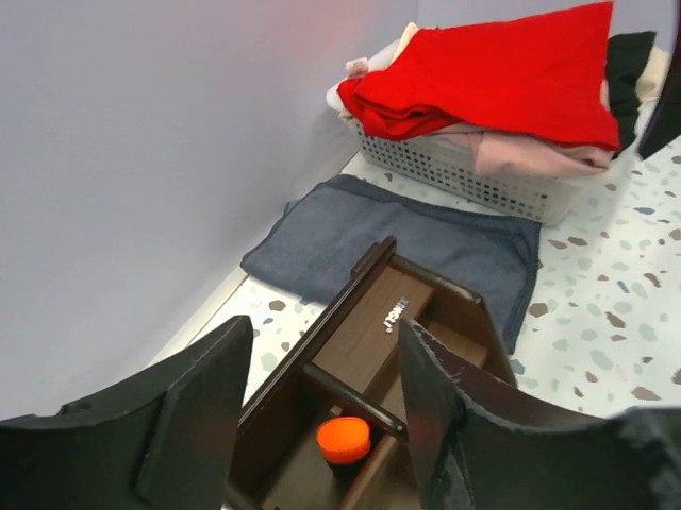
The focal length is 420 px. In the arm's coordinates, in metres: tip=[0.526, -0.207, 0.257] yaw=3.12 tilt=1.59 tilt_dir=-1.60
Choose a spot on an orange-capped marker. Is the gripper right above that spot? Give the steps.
Orange-capped marker: pixel (344, 441)
Going straight down, the gripper lands at: (354, 426)
Error right in the picture: about -0.006 m
Error up in the picture: about -0.008 m
Picture right, in the arm's axes = (cos(yaw), sin(yaw)) = (cos(3.12), sin(3.12)) = (-1.000, 0.022)
Picture up, in the arm's axes = (-sin(yaw), cos(yaw)) = (-0.022, -1.000)
Move = error right * picture right + error up * picture up = -0.006 * (-1.000, 0.022) + (-0.008) * (-0.022, -1.000) = (0.006, 0.008) m
Goal = tip + move = (0.526, -0.207) + (0.006, 0.008) = (0.532, -0.199) m
Distance to move = sqrt(0.006^2 + 0.008^2) = 0.010 m
Lined up (within 0.02 m)? 0.010 < 0.02, so yes
